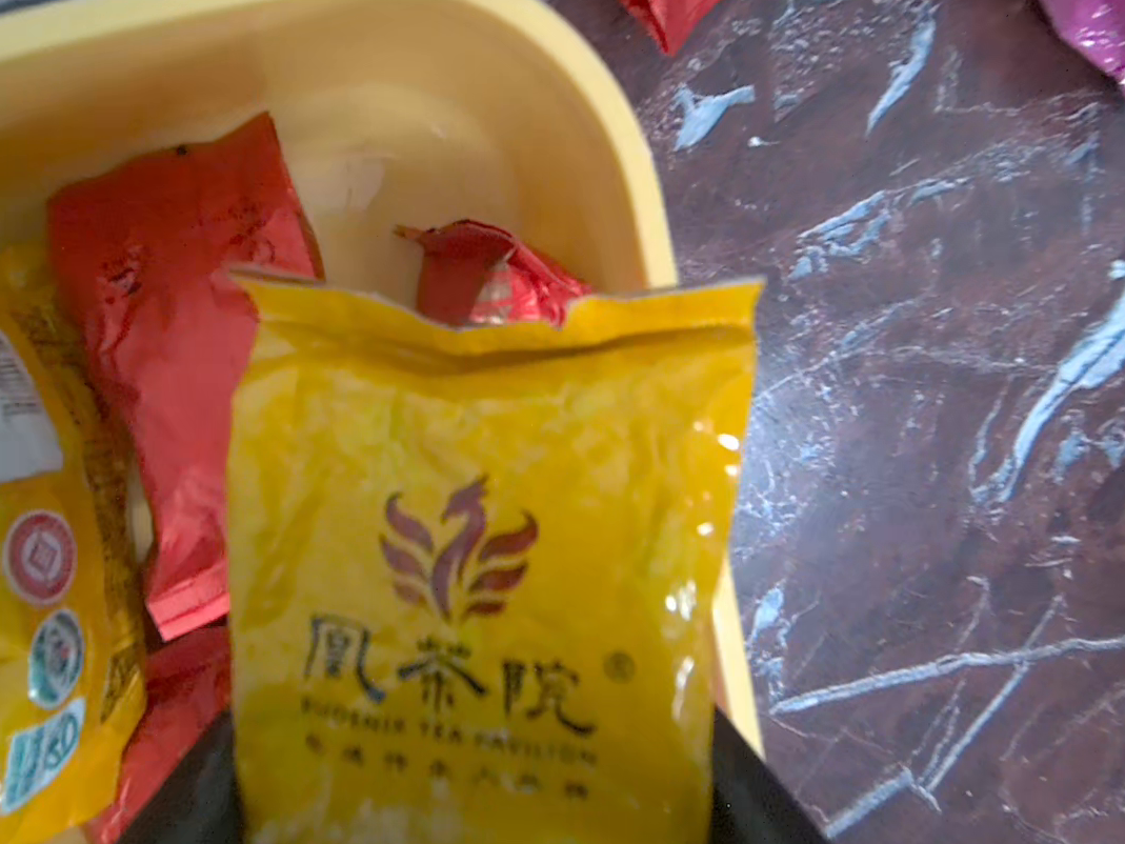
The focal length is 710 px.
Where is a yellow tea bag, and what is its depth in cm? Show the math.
Location: (482, 486)
Edge pixels: (231, 620), (705, 624)
Size in the image = sqrt((705 - 231)^2 + (624 - 620)^2) = 474 px
Actual size: about 4.7 cm
Distance from the camera = focal length * actual size / size in the image = 710 * 4.7 / 474 = 7.0 cm
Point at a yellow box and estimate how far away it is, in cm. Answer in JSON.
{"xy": [447, 105], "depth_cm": 17.1}
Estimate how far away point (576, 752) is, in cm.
6.8
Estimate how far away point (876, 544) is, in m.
0.223
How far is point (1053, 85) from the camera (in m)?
0.210
